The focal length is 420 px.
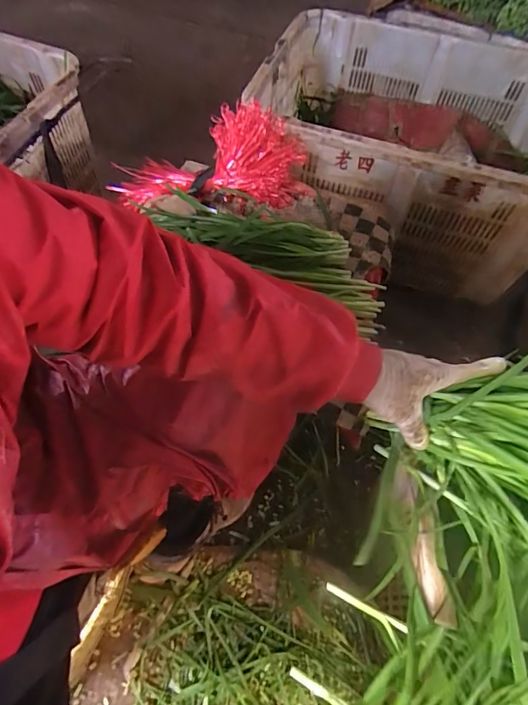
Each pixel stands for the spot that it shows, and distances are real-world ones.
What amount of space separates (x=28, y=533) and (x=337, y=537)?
563mm

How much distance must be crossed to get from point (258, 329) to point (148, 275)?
93mm

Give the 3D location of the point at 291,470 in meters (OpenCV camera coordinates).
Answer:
(0.052, 0.222, 0.795)

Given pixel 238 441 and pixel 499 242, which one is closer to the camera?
pixel 238 441

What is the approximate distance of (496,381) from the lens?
41.1cm

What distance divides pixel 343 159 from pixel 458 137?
277 mm

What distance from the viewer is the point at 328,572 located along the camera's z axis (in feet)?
2.286

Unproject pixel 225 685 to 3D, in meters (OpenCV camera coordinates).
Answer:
(-0.057, 0.492, 0.628)

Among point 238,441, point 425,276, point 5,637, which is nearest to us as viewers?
point 5,637

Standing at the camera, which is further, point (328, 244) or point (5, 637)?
point (328, 244)

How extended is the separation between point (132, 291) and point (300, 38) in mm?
1005

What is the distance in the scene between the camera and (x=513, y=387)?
412mm

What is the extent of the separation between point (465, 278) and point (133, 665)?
94.7cm

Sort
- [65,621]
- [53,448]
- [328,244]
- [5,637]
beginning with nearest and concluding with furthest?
[5,637], [65,621], [53,448], [328,244]

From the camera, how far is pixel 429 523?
1.332ft

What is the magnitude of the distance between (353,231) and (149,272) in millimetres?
507

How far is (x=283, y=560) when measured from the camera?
0.713 metres

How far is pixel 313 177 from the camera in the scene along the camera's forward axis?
0.841 metres

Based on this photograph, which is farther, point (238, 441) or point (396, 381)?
point (238, 441)

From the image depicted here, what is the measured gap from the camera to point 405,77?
103.7 centimetres

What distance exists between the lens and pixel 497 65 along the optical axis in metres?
0.944

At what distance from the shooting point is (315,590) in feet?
2.265

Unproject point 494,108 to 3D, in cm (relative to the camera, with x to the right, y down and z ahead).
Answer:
(54.8, -57.8, 100.8)
